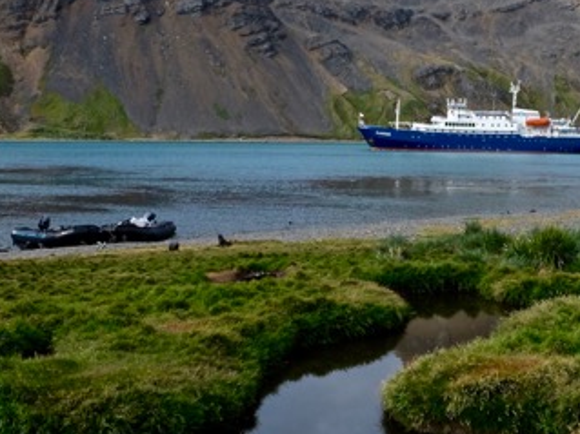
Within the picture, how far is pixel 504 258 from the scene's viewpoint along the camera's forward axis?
33005 millimetres

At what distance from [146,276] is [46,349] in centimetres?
1126

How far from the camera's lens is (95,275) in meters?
34.5

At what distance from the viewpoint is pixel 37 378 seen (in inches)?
668

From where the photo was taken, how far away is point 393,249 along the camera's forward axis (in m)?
36.4

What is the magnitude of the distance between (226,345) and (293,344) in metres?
3.07

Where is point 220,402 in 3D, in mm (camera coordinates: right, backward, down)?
(-1488, -17375, 4087)

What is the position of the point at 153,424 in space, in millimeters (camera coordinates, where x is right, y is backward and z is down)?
(-2665, -15837, 4123)

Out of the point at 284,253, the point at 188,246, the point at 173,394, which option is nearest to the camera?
the point at 173,394

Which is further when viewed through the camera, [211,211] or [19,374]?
[211,211]

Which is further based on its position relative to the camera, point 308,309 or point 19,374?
point 308,309

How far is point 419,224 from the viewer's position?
63737 mm

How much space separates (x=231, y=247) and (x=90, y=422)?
3010 cm

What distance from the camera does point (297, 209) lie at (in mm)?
76547

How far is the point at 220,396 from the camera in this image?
57.2 feet

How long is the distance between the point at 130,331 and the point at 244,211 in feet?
178

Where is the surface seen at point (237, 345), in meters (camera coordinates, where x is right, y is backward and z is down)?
(-1.36, -20.98, 3.44)

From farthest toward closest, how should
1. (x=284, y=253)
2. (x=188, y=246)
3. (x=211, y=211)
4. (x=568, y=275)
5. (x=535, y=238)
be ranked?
(x=211, y=211) > (x=188, y=246) > (x=284, y=253) > (x=535, y=238) > (x=568, y=275)

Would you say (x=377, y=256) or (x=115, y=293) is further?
(x=377, y=256)

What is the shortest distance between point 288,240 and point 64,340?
31.8 metres

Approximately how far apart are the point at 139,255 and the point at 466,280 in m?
19.3

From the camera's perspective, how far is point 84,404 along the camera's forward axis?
15.8 m

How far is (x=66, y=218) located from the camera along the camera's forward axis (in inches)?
2813
